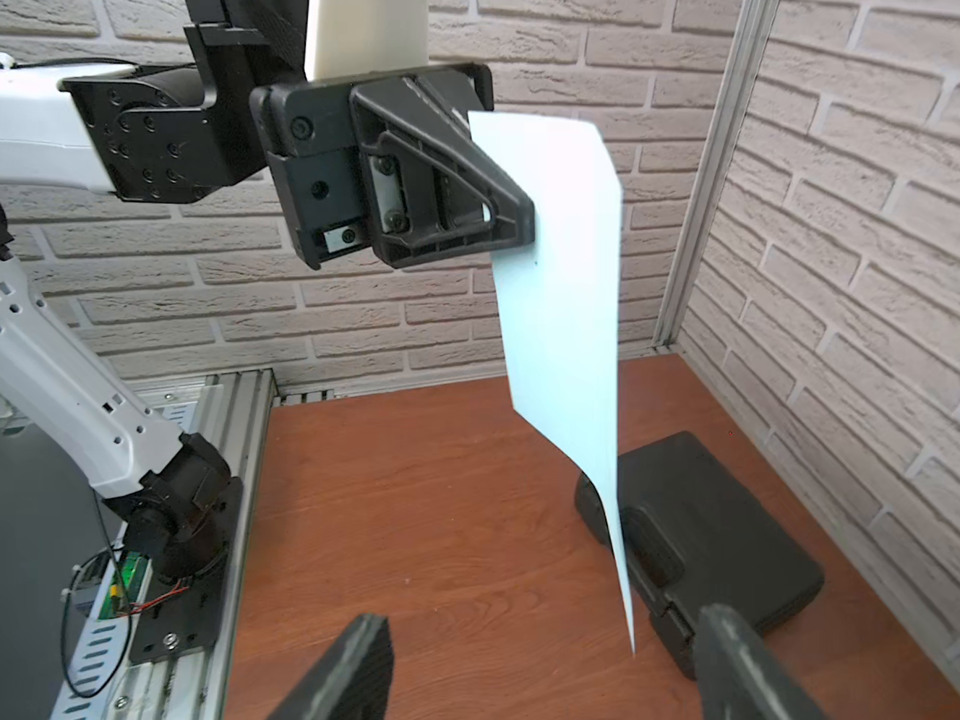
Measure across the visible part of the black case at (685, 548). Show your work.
Real size ≈ 18.0 cm
Edges: (631, 583), (758, 502)
Size in the image = √((758 - 631)² + (583 - 502)²) = 151 px
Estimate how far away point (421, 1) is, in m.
0.218
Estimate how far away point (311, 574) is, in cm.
54.0
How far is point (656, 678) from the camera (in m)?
0.490
